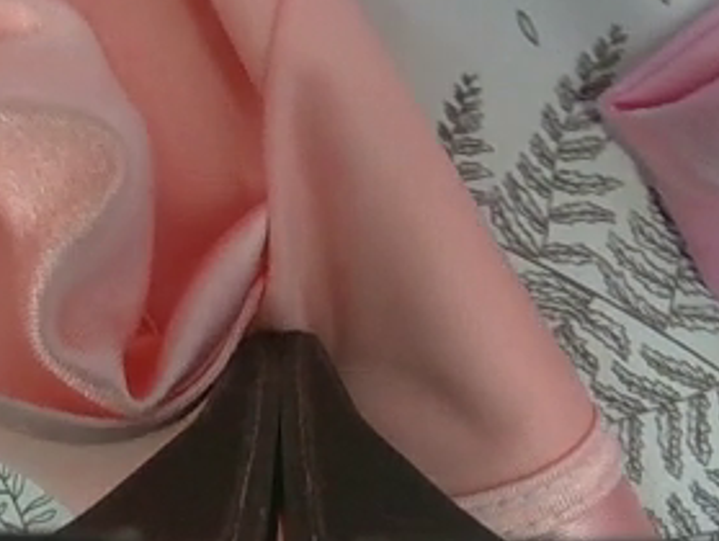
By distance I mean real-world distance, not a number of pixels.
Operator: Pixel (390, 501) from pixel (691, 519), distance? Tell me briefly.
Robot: I get 89 mm.
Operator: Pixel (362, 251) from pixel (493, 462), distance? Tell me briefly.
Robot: I get 34 mm.
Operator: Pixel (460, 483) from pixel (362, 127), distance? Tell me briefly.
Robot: I get 51 mm.
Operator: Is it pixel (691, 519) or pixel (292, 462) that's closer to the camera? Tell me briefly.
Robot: Pixel (292, 462) sits closer.
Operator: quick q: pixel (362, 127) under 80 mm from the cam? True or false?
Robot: False.
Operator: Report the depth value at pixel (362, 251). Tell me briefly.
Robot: It's roughly 135 mm from the lens.
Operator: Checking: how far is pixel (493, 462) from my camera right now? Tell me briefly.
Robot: I'd say 140 mm.
